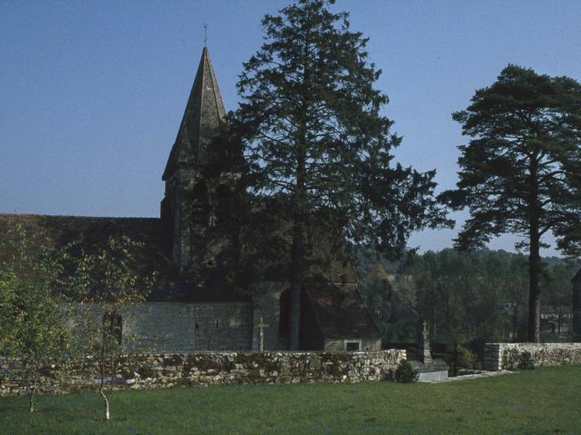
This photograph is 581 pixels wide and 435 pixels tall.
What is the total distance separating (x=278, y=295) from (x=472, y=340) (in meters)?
22.0

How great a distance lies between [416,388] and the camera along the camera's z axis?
17.0 meters

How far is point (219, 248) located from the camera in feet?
92.6

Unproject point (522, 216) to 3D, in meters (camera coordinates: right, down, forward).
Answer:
(11.47, -0.06, 29.09)

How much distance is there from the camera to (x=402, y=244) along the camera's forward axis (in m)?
24.7

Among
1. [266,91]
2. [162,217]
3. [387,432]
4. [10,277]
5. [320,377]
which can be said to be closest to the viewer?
[387,432]

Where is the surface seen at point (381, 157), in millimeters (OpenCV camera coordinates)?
(3816, -2517, 24729)

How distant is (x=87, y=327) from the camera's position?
1290 cm

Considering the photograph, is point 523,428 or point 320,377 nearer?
point 523,428

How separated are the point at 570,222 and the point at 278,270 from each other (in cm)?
1446

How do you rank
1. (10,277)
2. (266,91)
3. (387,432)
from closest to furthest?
(387,432) < (10,277) < (266,91)

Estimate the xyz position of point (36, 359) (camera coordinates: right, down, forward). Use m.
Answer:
(-5.48, 3.07, 12.77)

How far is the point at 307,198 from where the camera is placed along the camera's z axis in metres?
22.2

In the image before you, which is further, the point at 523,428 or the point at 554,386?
the point at 554,386

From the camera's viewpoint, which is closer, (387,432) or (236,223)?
(387,432)

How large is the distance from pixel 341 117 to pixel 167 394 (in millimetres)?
13369

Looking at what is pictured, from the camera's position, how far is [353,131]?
78.1 feet

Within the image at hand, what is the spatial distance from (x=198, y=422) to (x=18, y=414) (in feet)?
12.5

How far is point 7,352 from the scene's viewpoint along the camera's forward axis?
46.0 feet

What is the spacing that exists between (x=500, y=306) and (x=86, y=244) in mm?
58926

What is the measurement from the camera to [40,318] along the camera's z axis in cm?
1274

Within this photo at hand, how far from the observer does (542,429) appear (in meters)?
11.8

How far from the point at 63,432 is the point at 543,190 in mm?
25056
